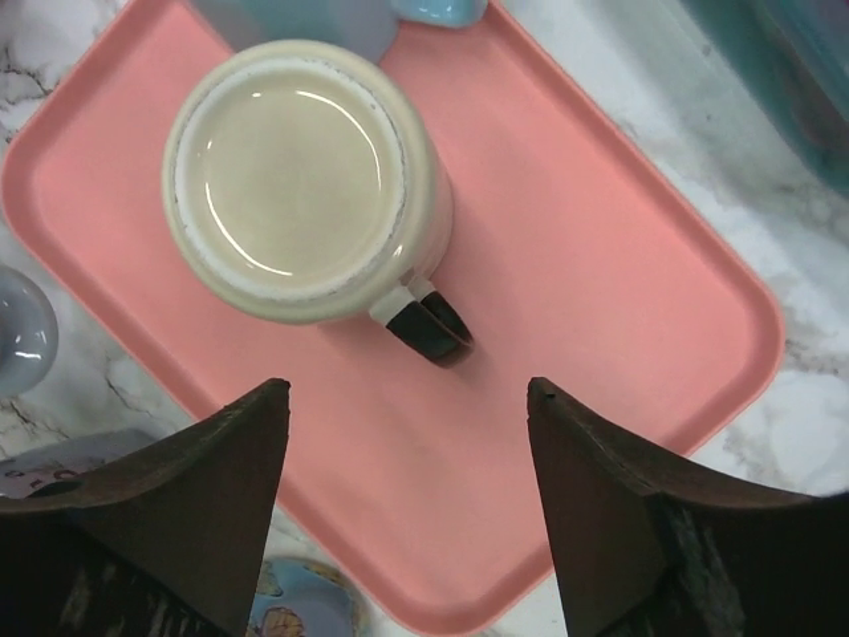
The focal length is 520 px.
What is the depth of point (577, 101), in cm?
21.3
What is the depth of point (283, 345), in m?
0.242
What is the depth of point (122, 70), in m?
0.234
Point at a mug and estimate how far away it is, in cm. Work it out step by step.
Pixel: (308, 186)
Edges: (299, 323), (366, 61)
Size in pixels = sqrt((366 - 299)**2 + (323 - 61)**2) = 270 px
Real size ~ 7.7 cm
Distance from the camera = focal length * real size / size in pixels = 520 * 7.7 / 270 = 14.8 cm
